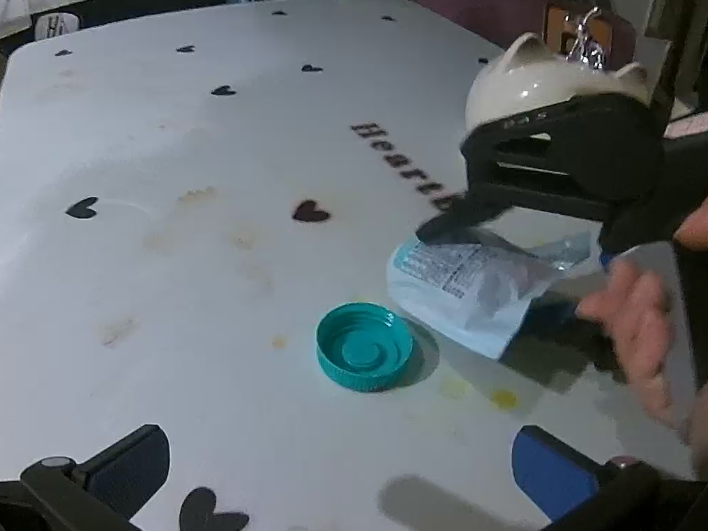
Say the wrapper is blown rightward. Does it drift toward the edge or the middle of the image?

the edge

Is the wrapper more or less of a hazard to an arm working on the left side of the view than to one on the right?

less

